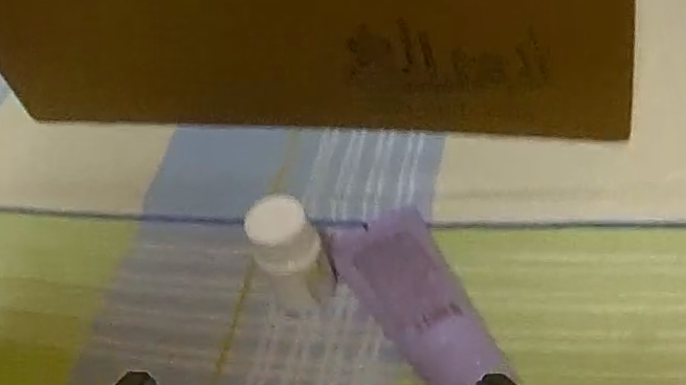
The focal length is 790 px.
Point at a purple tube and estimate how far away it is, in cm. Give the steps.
Position in the image: (390, 259)
Edge pixels: (390, 337), (465, 293)
Size in pixels = √((465 - 390)² + (337 - 293)²) = 87 px
Actual size ≈ 3.2 cm
Distance from the camera = focal length · actual size / size in pixels = 790 · 3.2 / 87 = 29.1 cm
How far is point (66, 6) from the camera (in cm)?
36.2
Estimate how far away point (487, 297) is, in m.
0.306
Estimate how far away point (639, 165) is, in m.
0.325
